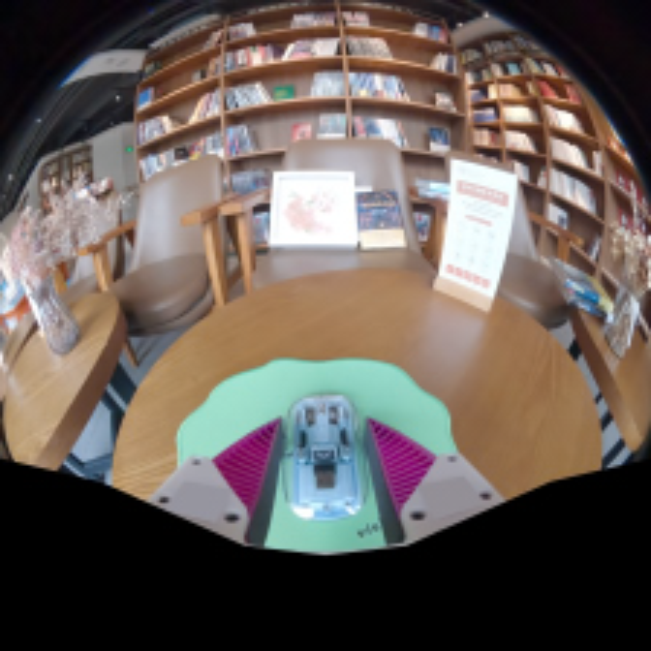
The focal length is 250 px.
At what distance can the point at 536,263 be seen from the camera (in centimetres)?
79.7

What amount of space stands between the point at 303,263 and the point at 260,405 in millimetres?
572

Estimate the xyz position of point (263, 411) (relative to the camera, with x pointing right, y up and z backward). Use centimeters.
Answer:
(-6.0, -8.2, -22.8)

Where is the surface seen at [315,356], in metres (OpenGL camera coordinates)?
(-0.012, -0.036, -0.288)

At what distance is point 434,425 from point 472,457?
50mm

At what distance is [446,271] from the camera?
15.25 inches

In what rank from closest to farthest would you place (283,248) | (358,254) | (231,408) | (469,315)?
(231,408), (469,315), (358,254), (283,248)

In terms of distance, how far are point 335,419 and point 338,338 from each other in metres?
0.131

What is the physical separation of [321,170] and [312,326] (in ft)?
2.512

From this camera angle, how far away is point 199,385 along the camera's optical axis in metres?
0.253

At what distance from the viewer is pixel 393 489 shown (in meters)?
0.081

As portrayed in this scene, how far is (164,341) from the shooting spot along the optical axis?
1.132 metres

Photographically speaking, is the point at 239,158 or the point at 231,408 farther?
the point at 239,158

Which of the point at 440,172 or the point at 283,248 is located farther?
the point at 440,172

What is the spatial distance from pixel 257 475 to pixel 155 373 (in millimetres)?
253

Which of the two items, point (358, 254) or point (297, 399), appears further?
point (358, 254)

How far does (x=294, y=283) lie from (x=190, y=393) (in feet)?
0.842

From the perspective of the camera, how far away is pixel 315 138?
155.8 centimetres

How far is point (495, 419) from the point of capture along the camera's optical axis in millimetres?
201

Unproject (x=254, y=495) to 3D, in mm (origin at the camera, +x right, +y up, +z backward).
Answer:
(-27, -65, -78)

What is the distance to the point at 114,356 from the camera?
32.4 centimetres

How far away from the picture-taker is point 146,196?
2.693 feet

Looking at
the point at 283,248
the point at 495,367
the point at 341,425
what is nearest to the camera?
the point at 341,425
